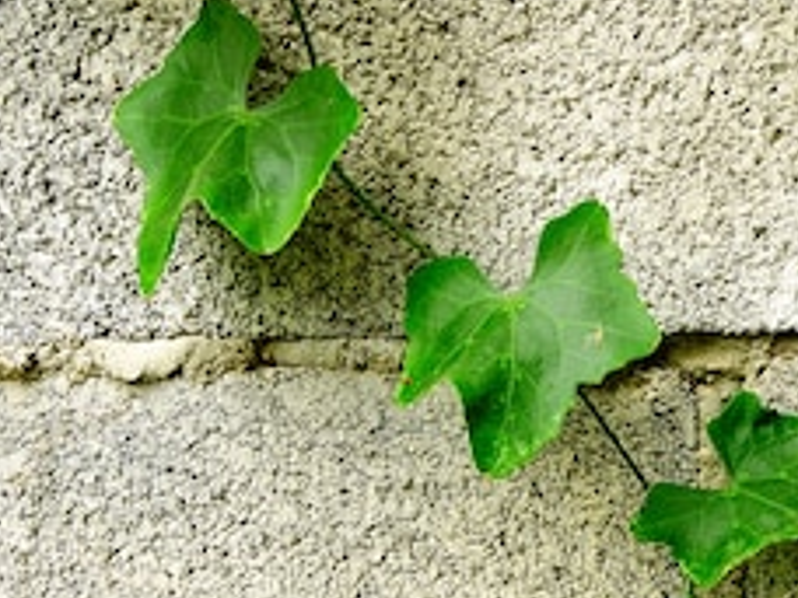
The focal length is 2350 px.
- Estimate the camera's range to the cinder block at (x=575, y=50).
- Its depth is about 819 millimeters.
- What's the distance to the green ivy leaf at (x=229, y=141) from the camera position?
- 782 millimeters or so.
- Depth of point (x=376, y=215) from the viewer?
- Estimated at 810 millimeters.
